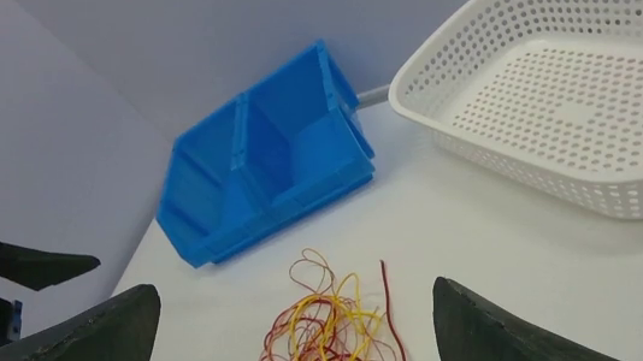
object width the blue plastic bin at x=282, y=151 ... 356 mm
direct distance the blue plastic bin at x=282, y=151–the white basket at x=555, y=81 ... 399 mm
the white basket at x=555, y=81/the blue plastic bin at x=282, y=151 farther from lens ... the blue plastic bin
